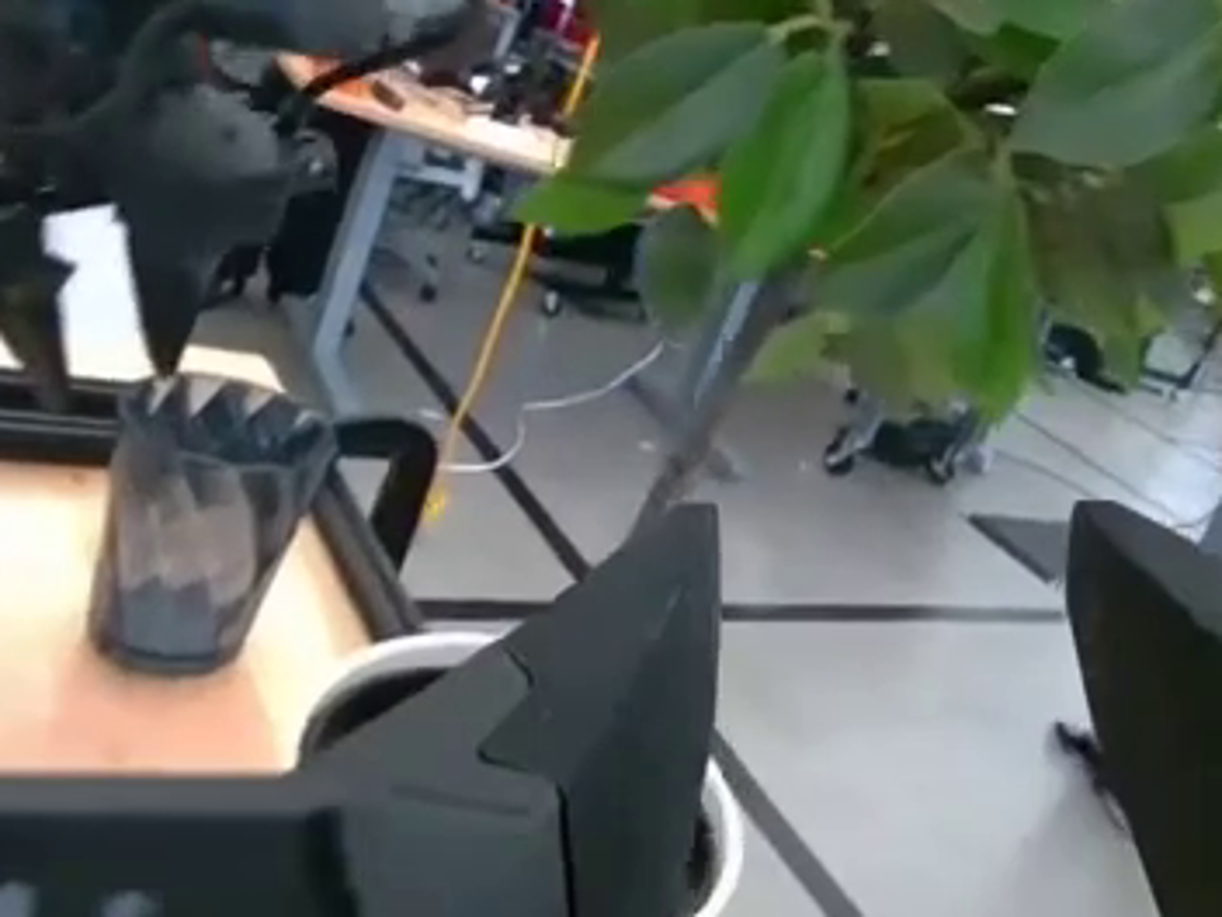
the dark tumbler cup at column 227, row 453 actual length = 131 millimetres
